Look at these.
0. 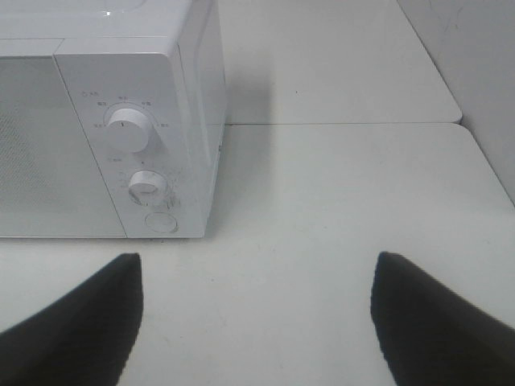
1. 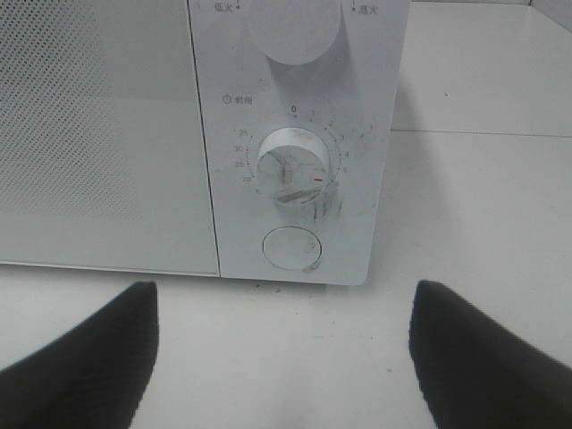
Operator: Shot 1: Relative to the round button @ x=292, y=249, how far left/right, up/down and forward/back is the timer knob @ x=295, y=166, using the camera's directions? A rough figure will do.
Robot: 0 cm right, then 5 cm up, then 5 cm back
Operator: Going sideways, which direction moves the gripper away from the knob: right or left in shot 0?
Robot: Right
